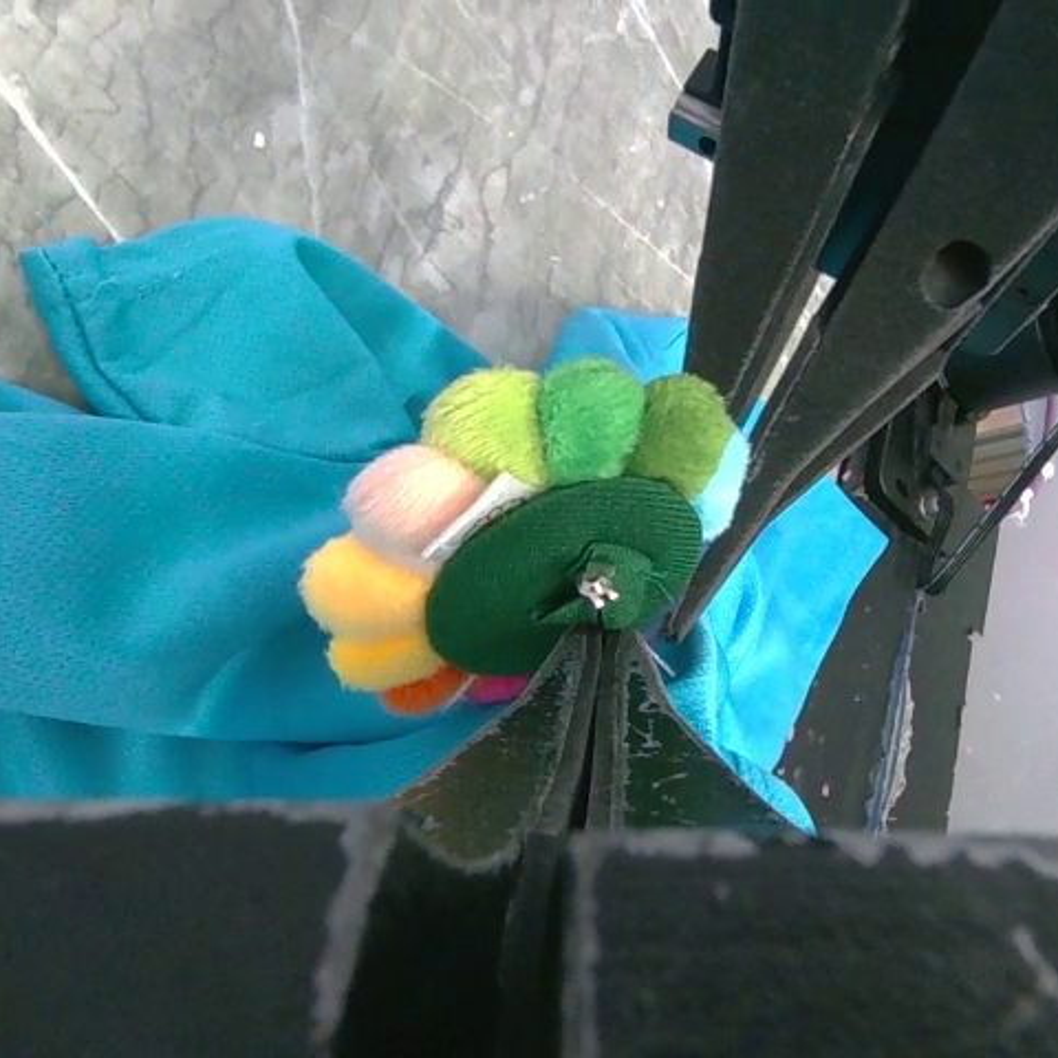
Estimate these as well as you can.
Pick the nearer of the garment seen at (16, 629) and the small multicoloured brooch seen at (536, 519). The small multicoloured brooch
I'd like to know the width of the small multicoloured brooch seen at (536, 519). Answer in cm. 3.8cm
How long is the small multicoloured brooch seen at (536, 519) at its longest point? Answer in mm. 62mm
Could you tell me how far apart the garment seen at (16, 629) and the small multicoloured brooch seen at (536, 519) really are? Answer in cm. 9.4cm
